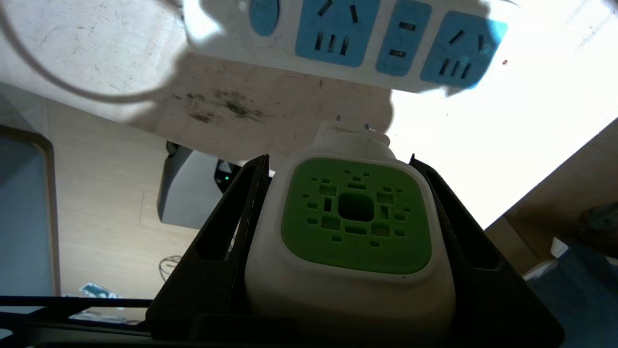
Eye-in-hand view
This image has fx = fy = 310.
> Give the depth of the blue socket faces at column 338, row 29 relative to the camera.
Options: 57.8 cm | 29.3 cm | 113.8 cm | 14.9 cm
14.9 cm
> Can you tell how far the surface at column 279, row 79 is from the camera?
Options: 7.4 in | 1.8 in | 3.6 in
7.4 in
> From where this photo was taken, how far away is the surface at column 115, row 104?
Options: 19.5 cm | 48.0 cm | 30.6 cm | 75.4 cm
19.5 cm
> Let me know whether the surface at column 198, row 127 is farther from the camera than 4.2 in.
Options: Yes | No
Yes
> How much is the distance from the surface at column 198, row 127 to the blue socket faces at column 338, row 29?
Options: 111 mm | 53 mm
111 mm
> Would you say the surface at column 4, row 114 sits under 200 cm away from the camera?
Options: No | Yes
Yes
